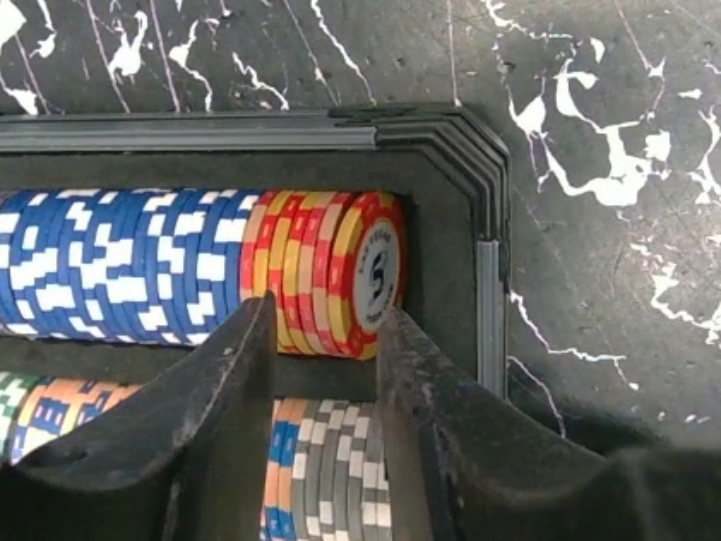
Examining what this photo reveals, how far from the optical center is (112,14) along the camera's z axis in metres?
0.223

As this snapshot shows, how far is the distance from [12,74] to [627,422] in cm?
22.3

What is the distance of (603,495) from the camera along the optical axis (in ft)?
0.111

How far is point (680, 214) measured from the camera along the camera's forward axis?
0.202m

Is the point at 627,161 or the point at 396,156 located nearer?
the point at 396,156

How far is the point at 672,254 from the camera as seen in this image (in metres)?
0.205

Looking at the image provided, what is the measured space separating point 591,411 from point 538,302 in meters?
0.037

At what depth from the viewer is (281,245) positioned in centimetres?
16.2

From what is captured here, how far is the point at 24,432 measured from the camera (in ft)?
0.629

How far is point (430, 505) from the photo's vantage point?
0.062 meters

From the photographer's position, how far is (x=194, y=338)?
175mm

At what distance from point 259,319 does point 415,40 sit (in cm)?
11.0

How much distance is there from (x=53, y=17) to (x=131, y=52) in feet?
0.096

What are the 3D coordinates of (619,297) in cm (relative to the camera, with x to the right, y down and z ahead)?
(7.3, 0.7, 21.2)

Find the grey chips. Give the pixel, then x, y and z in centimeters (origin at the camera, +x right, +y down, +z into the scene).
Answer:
(343,466), at (-0.4, 4.5, 17.4)

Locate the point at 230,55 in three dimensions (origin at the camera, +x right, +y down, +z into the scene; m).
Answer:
(-0.039, -0.065, 0.218)

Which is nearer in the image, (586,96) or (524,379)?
(586,96)
